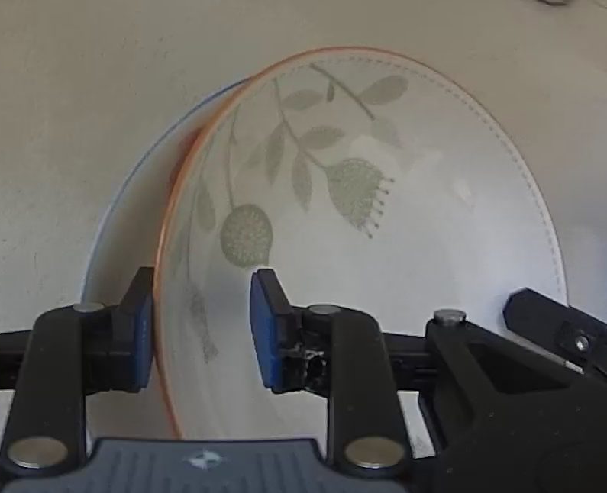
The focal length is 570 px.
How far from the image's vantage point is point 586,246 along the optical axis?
345mm

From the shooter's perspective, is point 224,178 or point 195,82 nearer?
point 224,178

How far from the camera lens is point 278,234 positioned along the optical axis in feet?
0.627

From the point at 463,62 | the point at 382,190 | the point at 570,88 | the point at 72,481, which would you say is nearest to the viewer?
the point at 72,481

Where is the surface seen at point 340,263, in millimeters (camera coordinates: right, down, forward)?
(14, 6, 207)

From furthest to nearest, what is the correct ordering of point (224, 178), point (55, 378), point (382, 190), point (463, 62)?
point (463, 62) → point (382, 190) → point (224, 178) → point (55, 378)

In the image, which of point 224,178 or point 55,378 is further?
point 224,178

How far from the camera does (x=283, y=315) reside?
4.53 inches

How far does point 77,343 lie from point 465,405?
61 millimetres

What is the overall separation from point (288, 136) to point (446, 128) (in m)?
0.065

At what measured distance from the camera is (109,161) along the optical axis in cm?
19.7

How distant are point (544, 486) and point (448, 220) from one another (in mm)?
172

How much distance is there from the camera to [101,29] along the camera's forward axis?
19.7 cm

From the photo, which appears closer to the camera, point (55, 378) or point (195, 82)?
point (55, 378)

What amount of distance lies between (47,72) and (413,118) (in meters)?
0.136

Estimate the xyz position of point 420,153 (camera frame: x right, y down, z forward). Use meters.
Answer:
(0.045, -0.034, 0.214)

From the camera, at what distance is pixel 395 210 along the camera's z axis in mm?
216

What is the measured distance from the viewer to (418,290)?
22.2cm

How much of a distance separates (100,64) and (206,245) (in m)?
0.087

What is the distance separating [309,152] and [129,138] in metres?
0.067

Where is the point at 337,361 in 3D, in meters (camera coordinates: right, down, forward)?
(0.006, 0.018, 0.090)

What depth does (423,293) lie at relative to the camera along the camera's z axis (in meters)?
0.223

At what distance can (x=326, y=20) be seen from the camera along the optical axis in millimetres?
251
